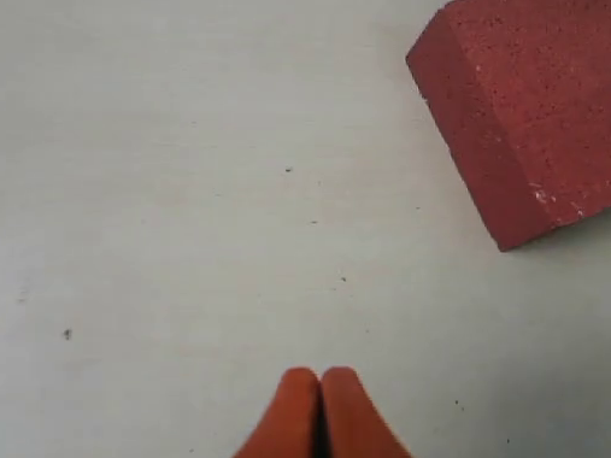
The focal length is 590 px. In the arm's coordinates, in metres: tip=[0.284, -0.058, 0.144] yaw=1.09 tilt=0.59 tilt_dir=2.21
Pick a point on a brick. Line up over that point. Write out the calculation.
Brick: pixel (562, 97)
Going straight down, the gripper lands at: (219, 383)
Gap right in the image ~ 0.148 m
Gap up in the image ~ 0.131 m
Image right, in the arm's axes = (cos(yaw), sin(yaw)) = (cos(1.09), sin(1.09)) = (0.462, 0.887)
Image up, in the arm's axes = (-sin(yaw), cos(yaw)) = (-0.887, 0.462)
Move = gap right * image right + gap up * image up = 0.148 * (0.462, 0.887) + 0.131 * (-0.887, 0.462) = (-0.048, 0.192) m
New position = tip + move = (0.284, -0.058) + (-0.048, 0.192) = (0.236, 0.134) m
Length of the move = sqrt((-0.048)**2 + 0.192**2) = 0.198 m
Lined up before the move (within 0.02 m)? 0.198 >= 0.02, so no
